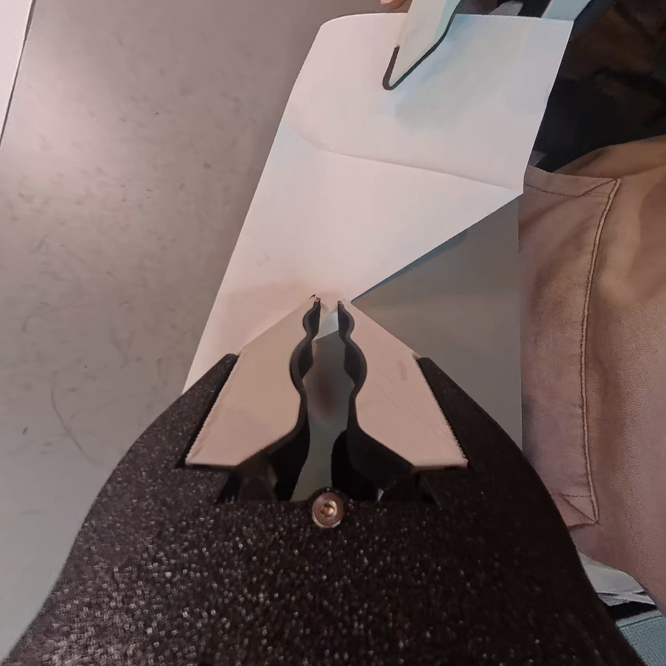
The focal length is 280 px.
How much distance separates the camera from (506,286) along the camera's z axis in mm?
186

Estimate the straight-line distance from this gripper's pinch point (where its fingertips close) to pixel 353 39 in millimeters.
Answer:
177

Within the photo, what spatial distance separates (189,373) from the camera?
13.5 centimetres

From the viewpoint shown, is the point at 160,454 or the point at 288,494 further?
the point at 288,494

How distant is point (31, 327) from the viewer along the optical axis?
123 millimetres

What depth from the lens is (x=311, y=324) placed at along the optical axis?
0.12 metres

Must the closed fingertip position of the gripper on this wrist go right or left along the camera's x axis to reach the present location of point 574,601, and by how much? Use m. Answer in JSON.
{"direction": "right", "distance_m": 0.039}

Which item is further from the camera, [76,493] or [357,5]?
[357,5]

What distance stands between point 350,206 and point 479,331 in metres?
0.11

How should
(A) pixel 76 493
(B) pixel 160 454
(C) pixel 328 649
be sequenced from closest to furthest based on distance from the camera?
1. (C) pixel 328 649
2. (B) pixel 160 454
3. (A) pixel 76 493

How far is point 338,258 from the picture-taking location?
16.2cm

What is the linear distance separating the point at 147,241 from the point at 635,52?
2.50 metres

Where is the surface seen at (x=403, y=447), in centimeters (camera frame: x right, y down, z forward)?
(1.7, 2.8, 6.7)

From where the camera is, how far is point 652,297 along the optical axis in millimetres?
164

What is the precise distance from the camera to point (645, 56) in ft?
4.71

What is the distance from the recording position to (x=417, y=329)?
0.548ft

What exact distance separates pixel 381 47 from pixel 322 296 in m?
0.17

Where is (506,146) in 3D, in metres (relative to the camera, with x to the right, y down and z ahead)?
(0.097, -0.104, 0.156)

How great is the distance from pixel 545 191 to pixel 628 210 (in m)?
0.06

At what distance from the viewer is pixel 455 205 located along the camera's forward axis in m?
0.17

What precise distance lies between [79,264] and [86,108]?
83mm

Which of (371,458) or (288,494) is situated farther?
(288,494)

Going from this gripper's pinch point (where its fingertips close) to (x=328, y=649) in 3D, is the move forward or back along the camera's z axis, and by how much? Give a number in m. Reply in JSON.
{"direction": "back", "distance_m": 0.115}

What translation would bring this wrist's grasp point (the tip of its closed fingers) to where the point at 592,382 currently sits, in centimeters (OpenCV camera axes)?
(16.7, 4.6, 2.7)

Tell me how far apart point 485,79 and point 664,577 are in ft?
0.95

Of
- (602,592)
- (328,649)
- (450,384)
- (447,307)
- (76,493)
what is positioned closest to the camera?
(328,649)

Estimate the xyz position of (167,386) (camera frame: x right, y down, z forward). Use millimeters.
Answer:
(-78, 25, 132)
